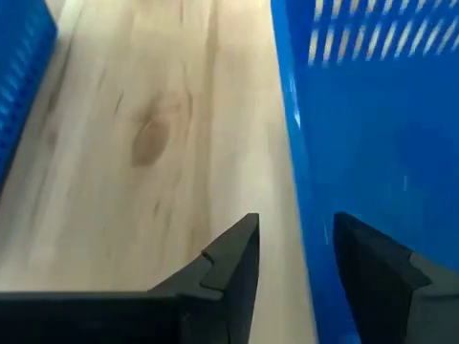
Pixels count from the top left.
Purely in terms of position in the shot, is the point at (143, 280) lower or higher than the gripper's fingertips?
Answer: Lower.
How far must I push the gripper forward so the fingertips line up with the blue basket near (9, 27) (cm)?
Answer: 5.7 centimeters.
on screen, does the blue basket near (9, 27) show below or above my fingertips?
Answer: Above.
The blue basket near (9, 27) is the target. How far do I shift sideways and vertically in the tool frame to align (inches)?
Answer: 5.1 inches to the left / 2.8 inches up.
